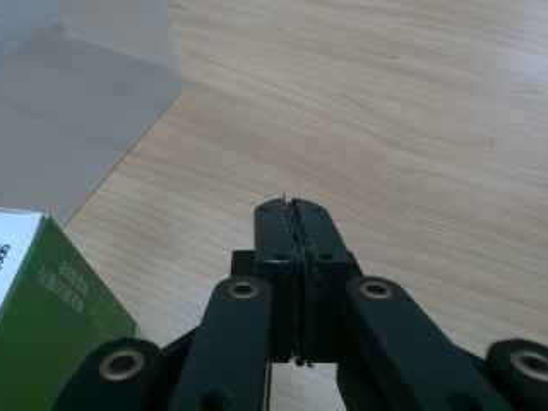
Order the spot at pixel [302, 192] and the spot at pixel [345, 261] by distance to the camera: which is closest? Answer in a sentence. Looking at the spot at pixel [302, 192] and the spot at pixel [345, 261], the camera sits closer to the spot at pixel [345, 261].
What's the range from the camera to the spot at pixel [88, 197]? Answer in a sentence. The spot at pixel [88, 197] lies at roughly 20.0 cm from the camera.
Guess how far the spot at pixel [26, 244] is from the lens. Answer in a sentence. The distance between the lens and the spot at pixel [26, 244] is 8.0 cm.
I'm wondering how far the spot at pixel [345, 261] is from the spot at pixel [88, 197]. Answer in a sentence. The estimated distance from the spot at pixel [345, 261] to the spot at pixel [88, 197] is 16.8 cm.
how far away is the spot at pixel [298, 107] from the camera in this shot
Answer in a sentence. Along the camera's viewing axis, the spot at pixel [298, 107] is 24.5 cm out.
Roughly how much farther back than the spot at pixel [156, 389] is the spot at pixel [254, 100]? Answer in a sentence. The spot at pixel [254, 100] sits deeper in the scene than the spot at pixel [156, 389], by 19.5 cm.
